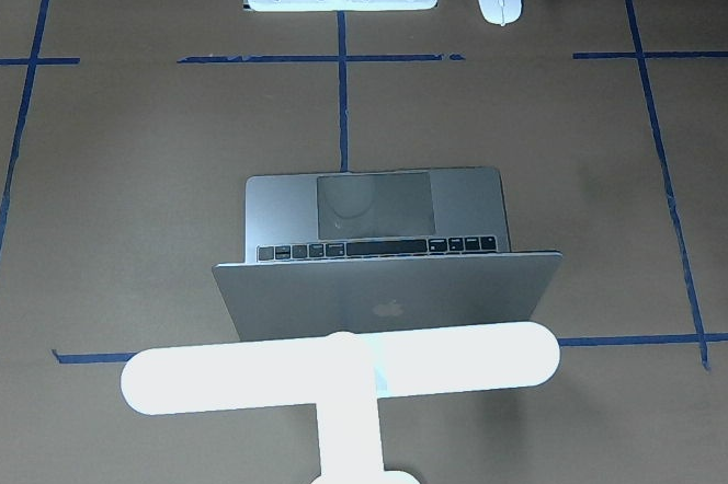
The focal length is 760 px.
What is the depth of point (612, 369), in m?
0.840
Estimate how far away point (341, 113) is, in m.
0.963
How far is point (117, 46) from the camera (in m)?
0.988
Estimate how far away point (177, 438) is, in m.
0.789
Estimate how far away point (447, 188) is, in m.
0.913
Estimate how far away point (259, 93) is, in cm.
97.3
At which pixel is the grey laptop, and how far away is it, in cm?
(357, 251), 87.7 cm
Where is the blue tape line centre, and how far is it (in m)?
(343, 105), 0.965 m
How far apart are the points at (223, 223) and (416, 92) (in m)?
0.301
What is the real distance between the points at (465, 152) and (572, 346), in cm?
27.7
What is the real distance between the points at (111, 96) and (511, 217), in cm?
52.6
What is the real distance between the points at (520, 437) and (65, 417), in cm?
47.9
